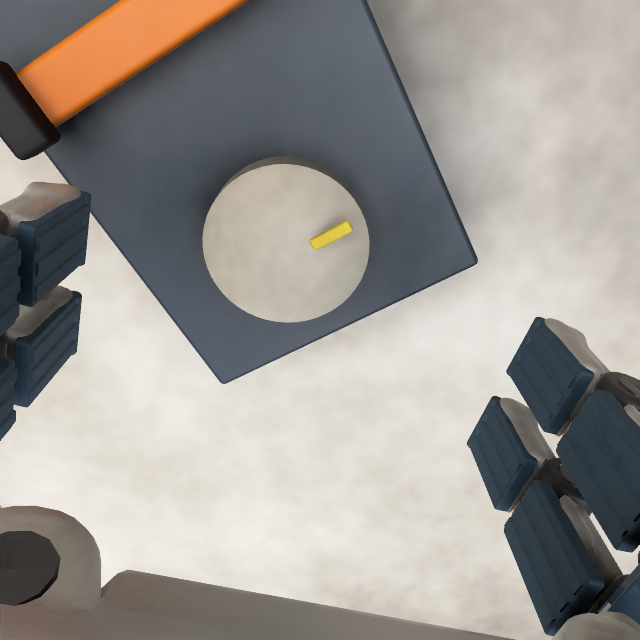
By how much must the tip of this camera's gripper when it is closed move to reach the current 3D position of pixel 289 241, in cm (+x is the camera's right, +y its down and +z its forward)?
(-0.4, -2.7, 1.2)

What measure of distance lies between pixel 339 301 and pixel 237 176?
2.05 inches

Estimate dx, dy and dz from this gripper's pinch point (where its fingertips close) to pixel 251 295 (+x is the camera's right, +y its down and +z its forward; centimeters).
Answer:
(-1.7, -1.2, 2.3)

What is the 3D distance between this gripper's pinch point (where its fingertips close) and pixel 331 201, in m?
0.042

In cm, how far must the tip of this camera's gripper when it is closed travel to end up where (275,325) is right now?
5.2

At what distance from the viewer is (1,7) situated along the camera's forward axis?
151mm

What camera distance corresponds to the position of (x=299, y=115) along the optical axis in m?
0.165

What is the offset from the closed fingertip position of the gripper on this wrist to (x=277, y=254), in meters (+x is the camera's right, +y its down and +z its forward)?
(-0.008, -0.024, 0.014)

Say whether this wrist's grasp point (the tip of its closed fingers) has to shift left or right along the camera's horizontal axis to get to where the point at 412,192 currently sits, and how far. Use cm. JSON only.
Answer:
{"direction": "right", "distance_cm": 3.6}

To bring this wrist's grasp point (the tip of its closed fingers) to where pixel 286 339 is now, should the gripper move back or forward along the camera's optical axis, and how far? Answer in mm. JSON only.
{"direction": "forward", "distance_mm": 53}

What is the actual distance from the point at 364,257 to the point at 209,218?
0.167ft

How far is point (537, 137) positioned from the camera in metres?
0.212

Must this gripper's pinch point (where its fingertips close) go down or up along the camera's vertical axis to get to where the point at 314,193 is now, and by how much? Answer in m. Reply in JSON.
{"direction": "up", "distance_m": 0.041}

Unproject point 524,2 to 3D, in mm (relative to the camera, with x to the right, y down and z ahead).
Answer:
(73, -114, 190)

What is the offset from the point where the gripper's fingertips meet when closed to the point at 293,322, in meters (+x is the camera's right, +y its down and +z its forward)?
(-0.005, -0.003, 0.050)

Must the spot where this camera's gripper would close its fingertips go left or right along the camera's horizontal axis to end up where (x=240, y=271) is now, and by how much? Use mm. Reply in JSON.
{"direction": "left", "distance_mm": 20}

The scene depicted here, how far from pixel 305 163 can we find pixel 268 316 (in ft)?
0.170

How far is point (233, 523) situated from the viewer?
0.312 metres

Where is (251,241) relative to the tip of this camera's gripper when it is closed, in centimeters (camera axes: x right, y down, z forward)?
(-1.6, -2.8, 1.3)

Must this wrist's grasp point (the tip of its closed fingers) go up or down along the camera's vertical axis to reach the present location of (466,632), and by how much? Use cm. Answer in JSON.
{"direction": "down", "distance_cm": 3.1}
